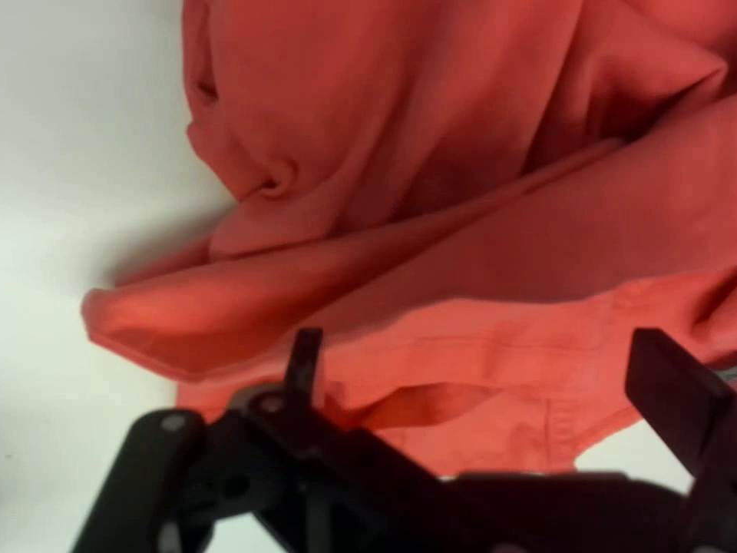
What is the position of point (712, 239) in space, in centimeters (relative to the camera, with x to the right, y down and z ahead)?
(10.1, -1.1, 16.6)

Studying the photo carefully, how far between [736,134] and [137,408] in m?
0.24

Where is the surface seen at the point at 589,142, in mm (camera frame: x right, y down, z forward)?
(68, -41, 174)

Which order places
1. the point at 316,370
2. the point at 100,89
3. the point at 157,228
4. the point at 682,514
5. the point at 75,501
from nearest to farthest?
the point at 682,514 < the point at 316,370 < the point at 100,89 < the point at 157,228 < the point at 75,501

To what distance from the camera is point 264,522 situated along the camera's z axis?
0.12m

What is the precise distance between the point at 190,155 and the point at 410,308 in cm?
10.0

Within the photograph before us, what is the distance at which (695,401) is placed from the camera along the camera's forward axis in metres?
0.13

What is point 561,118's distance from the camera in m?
0.17

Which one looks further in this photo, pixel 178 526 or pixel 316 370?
pixel 316 370

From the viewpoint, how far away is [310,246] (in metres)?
0.18

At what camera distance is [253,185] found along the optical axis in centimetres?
18.9

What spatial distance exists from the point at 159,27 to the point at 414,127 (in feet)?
0.30

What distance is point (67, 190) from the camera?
20.3 centimetres

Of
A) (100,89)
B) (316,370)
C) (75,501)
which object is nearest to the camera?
(316,370)

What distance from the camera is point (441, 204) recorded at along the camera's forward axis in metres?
0.18

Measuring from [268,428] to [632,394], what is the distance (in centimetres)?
10.5

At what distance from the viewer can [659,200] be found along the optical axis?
0.16 m

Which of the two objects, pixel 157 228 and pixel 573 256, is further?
pixel 157 228

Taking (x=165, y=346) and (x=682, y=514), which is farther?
(x=165, y=346)

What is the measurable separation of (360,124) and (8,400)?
191 millimetres

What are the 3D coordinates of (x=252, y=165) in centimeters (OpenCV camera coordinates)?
(-3.7, -3.6, 18.2)

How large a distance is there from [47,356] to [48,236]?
0.06 metres

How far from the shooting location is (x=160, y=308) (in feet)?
0.62
